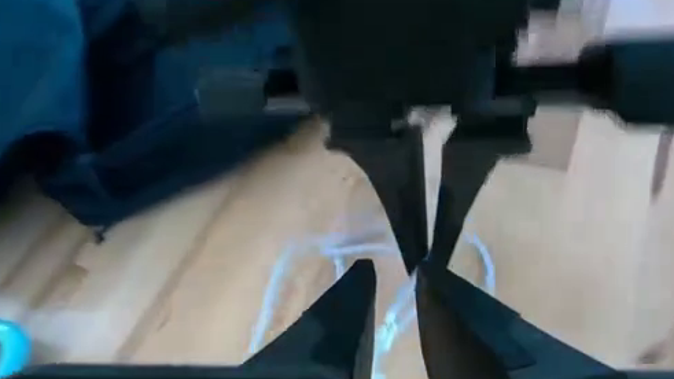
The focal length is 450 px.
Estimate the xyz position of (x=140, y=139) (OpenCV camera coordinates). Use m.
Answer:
(-0.138, -0.035, 0.317)

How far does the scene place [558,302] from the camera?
8.97 inches

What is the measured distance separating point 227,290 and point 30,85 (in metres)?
0.217

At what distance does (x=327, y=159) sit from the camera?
0.342 m

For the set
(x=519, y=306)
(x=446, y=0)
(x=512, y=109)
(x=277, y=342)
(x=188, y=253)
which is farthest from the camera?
(x=188, y=253)

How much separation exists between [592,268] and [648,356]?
1.94 inches

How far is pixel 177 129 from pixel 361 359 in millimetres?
287

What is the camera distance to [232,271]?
0.305 metres

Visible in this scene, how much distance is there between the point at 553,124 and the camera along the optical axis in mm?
298

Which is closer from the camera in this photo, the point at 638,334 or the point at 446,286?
the point at 446,286

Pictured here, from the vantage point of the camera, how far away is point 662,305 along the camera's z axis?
21.2cm

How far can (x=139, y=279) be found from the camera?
326mm

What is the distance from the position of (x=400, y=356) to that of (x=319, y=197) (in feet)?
0.425

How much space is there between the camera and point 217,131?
12.84 inches

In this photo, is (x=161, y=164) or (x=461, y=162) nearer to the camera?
(x=461, y=162)

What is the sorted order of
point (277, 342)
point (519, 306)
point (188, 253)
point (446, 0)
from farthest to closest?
1. point (188, 253)
2. point (519, 306)
3. point (446, 0)
4. point (277, 342)

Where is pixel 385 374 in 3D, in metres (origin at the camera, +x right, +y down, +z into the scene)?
(0.026, 0.099, 0.233)

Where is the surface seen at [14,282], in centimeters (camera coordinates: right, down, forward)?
(-26.6, 7.7, 36.6)

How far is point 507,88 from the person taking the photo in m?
0.160

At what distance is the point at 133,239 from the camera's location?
0.353m

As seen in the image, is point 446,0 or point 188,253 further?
point 188,253

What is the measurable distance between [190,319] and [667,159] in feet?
1.024

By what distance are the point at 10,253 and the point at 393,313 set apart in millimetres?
347
